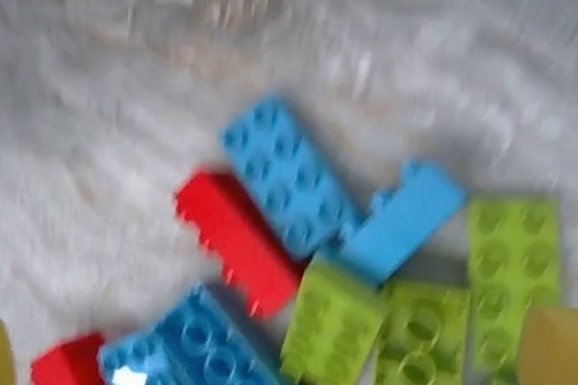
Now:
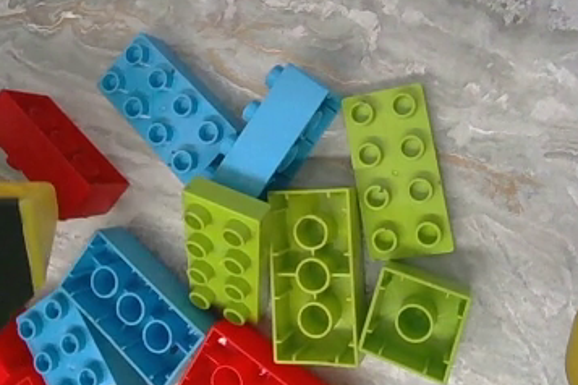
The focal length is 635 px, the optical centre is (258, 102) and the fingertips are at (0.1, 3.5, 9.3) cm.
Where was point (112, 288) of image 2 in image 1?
[204, 341]
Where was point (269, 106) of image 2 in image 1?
[401, 201]
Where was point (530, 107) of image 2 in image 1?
out of view
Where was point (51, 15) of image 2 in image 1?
[171, 50]
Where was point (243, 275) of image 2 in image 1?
[346, 360]
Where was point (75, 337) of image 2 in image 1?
[157, 380]
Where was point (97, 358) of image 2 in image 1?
out of view
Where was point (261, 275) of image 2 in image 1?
[365, 364]
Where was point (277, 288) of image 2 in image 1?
[378, 378]
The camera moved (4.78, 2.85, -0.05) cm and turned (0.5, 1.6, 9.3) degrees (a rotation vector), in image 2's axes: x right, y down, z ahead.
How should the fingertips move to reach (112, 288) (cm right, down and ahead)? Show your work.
Match in image 1: (204, 341)
Lens distortion: small
Corrected for the turn = (204, 341) rotated by (-0.5, -1.6, -9.3) degrees = (226, 355)
Disparity in x = 226 − 112 = 114 px
Pixels from centre = 226 − 258 = -32 px
Depth = (focal length × move right − pixels from centre × move ahead) / disparity = (635 × 4.78 − (-32) × (-0.05)) / 114 = (3035.3 − 1.6) / 114 = 3033.7 / 114 = 26.6 cm
Right of the camera = (x − centre x) × depth / focal length = (112 − 258) × 26.6 / 635 = -6.1 cm
Down from the camera = (y − centre y) × depth / focal length = (288 − 102) × 26.6 / 635 = 7.8 cm
Offset = (right, down, depth) − fingertips = (-6.1, 7.8, 26.6) − (0.1, 3.5, 9.3) = (-6.2, 4.3, 17.3) cm
Is that point where the fingertips would close? no
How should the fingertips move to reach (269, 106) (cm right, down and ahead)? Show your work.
Match in image 1: (401, 201)
Lens distortion: small
Corrected for the turn = (401, 201) rotated by (-0.5, -1.6, -9.3) degrees = (397, 183)
Disparity in x = 397 − 269 = 128 px
Pixels from centre = 397 − 258 = 139 px
Depth = (focal length × move right − pixels from centre × move ahead) / disparity = (635 × 4.78 − 139 × (-0.05)) / 128 = (3035.3 − (-6.95)) / 128 = 3042.25 / 128 = 23.8 cm
Right of the camera = (x − centre x) × depth / focal length = (269 − 258) × 23.8 / 635 = 0.4 cm
Down from the camera = (y − centre y) × depth / focal length = (106 − 102) × 23.8 / 635 = 0.1 cm
Offset = (right, down, depth) − fingertips = (0.4, 0.1, 23.8) − (0.1, 3.5, 9.3) = (0.3, -3.4, 14.5) cm
Is that point where the fingertips would close? no
